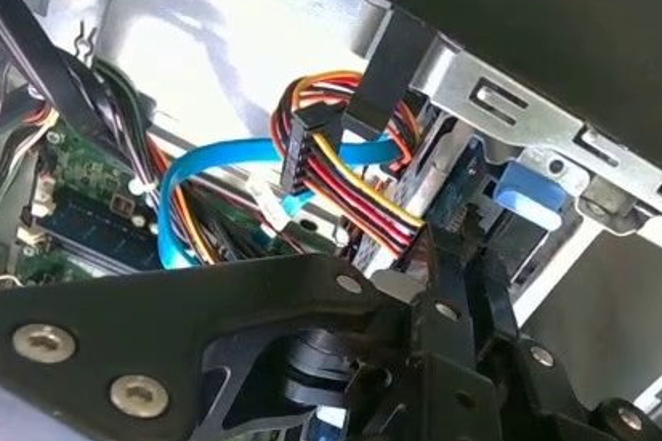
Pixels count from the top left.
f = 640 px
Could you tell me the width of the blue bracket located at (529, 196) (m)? 0.010 m.
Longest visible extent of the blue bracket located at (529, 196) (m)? 0.017 m.
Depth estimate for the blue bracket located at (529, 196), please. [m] 0.145 m.
